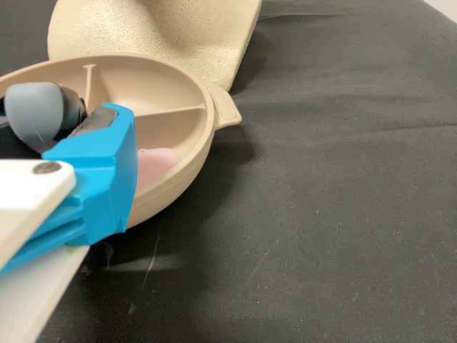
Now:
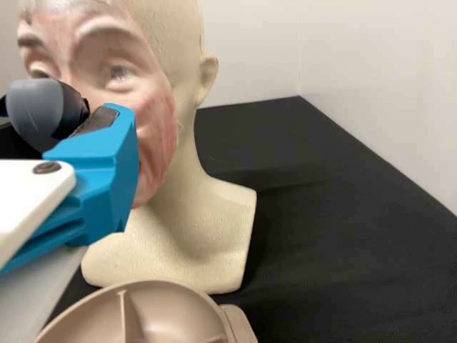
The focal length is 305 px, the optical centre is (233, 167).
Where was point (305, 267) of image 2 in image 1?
[305, 83]
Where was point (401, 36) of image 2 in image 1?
out of view
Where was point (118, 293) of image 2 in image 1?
[86, 66]
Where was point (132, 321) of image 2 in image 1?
[101, 96]
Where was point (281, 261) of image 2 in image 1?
[279, 77]
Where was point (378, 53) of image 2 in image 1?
out of view
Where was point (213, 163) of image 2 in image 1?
out of view
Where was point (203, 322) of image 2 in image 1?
[181, 104]
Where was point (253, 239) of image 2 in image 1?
[250, 56]
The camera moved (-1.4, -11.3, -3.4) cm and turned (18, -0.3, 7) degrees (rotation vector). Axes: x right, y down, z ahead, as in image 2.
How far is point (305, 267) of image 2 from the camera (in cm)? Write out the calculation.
In image 1: (305, 83)
Lens distortion: small
With the camera's turn undone = (305, 83) rotated by (-18, 0.3, -7) degrees = (299, 173)
Disparity in y = 173 - 267 = -94 px
Pixels from centre = 173 - 167 = 6 px
Depth = (focal length * move down - pixels from centre * move ahead) / disparity = (305 * (-11.3) - 6 * (-3.4)) / (-94) = (-3446.5 - (-20.4)) / (-94) = -3426.1 / (-94) = 36.4 cm
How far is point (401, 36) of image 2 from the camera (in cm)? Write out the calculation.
In image 1: out of view, so can't triangulate
Estimated depth ≈ 50.1 cm
